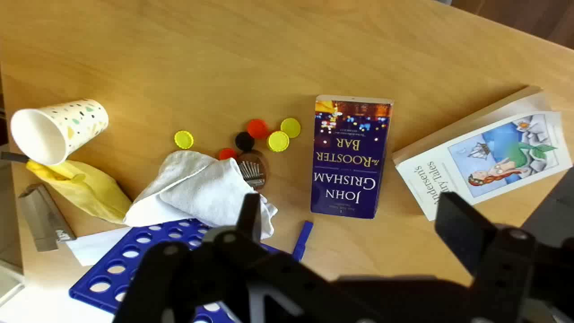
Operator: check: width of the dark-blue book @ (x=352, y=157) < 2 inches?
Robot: no
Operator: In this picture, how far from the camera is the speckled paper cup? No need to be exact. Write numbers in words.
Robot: twenty-one inches
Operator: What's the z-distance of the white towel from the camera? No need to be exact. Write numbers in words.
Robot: twenty inches
